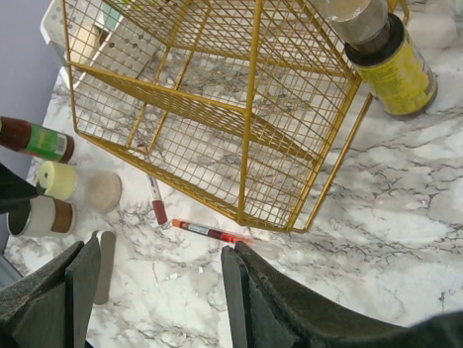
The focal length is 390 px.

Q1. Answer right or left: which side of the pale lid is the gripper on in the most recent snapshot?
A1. left

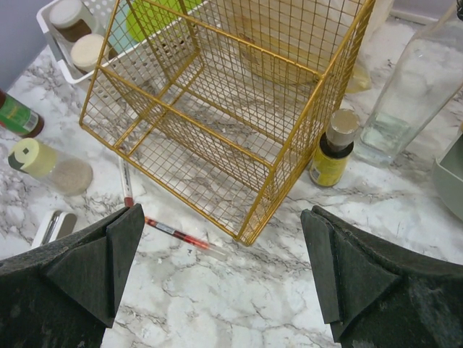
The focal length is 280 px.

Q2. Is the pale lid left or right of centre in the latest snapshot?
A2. left

